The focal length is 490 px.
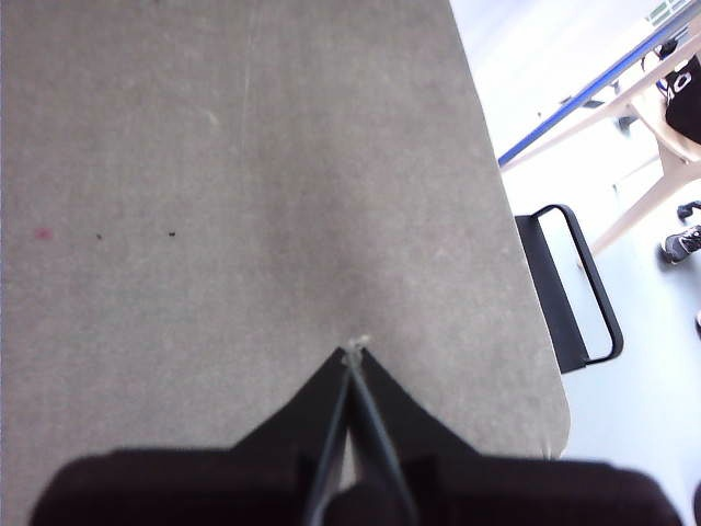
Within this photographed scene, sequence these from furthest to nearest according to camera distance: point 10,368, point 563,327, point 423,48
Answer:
point 563,327, point 423,48, point 10,368

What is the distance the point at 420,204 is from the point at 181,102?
25.3 cm

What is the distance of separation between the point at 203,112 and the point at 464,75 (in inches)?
13.49

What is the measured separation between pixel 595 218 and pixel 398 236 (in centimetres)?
176.2

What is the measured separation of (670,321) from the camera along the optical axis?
1954 millimetres

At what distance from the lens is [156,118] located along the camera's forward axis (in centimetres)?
43.3

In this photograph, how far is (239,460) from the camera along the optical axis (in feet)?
0.186

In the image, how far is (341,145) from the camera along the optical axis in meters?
0.510

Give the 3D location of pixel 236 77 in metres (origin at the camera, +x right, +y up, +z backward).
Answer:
(-0.120, 0.180, -0.483)

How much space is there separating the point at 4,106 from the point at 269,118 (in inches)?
8.43

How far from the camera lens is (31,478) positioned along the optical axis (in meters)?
0.312

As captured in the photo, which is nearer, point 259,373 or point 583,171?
point 259,373

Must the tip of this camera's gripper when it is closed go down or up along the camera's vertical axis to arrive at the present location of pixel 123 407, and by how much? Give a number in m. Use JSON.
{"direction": "down", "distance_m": 0.076}

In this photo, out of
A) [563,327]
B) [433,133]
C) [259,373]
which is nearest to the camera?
[259,373]

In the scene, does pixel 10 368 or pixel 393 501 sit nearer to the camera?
pixel 393 501

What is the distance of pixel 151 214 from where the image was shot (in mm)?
402

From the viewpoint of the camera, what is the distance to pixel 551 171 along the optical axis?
197.8cm

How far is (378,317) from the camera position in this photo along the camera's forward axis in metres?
0.459

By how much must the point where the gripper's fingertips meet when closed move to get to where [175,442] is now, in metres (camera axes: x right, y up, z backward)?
(-0.131, -0.103, -0.220)

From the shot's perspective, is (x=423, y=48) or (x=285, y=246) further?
(x=423, y=48)

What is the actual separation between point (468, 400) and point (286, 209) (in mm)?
248

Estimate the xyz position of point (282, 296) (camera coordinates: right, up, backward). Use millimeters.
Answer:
(-67, -30, -426)

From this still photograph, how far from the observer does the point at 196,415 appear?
0.365 meters

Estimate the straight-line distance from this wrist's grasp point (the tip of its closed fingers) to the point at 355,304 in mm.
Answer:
320

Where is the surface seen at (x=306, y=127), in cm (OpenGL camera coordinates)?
(-5.4, 13.5, -49.8)

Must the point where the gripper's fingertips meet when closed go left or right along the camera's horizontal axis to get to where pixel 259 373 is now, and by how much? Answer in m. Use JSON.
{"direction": "left", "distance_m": 0.080}

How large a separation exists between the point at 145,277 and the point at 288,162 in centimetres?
17.2
